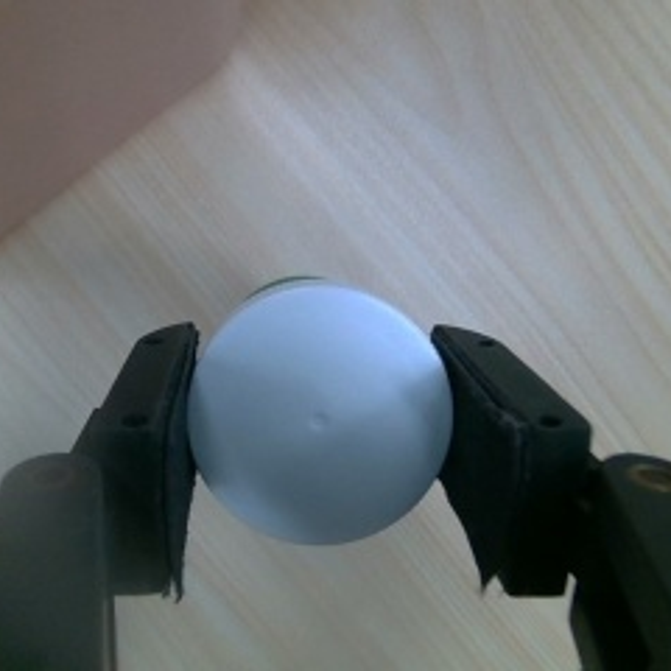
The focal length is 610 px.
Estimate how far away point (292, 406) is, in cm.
8.7
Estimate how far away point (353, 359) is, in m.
0.09
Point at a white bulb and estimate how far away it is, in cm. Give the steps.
Position in the image: (320, 387)
Edge pixels: (260, 530), (375, 300)
Apparent size = √((375 - 260)² + (530 - 300)²) = 257 px
Real size ≈ 3.8 cm
Depth = focal length · real size / apparent size = 610 · 3.8 / 257 = 9.0 cm
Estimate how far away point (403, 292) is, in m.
0.21
